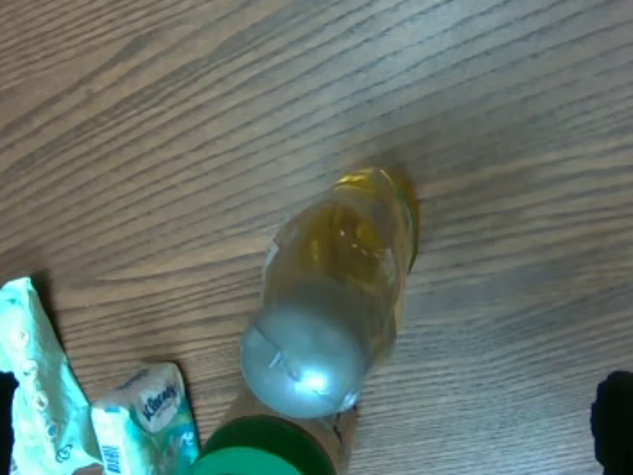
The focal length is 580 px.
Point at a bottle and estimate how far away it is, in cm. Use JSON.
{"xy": [269, 466], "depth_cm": 23.5}
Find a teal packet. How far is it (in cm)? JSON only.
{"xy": [140, 414], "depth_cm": 29.0}
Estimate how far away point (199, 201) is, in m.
0.32
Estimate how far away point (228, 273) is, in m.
0.32
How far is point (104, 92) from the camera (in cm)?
31.9
